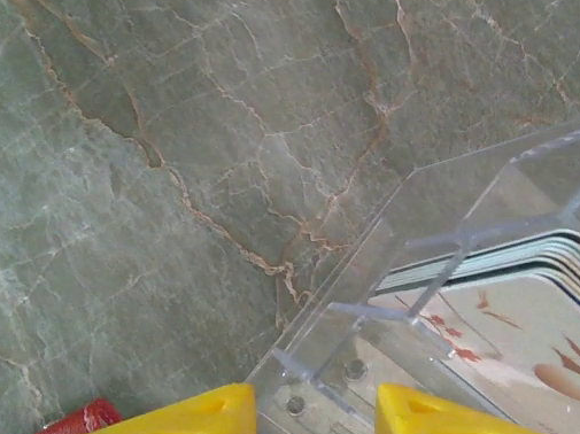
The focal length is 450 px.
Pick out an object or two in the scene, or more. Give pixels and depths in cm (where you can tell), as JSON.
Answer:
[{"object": "clear case", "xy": [482, 207]}, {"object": "credit cards", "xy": [517, 332], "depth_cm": 7.2}]

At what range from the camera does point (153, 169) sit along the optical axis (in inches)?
5.99

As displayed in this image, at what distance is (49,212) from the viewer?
0.149 metres

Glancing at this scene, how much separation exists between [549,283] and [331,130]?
10.6 centimetres

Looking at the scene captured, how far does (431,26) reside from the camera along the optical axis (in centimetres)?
16.1

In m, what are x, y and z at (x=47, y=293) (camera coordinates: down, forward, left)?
(0.025, 0.149, 0.079)

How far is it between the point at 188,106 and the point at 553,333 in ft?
0.417

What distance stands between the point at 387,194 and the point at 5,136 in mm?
127

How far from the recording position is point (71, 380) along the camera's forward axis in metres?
0.149

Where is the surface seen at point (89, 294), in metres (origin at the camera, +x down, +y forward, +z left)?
(0.026, 0.150, 0.066)

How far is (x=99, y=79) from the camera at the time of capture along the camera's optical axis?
15.1 centimetres

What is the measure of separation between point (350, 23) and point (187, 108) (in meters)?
0.064

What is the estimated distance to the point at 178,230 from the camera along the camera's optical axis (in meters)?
0.153

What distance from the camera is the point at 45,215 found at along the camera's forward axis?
14.9 centimetres

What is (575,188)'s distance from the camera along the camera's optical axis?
166 millimetres
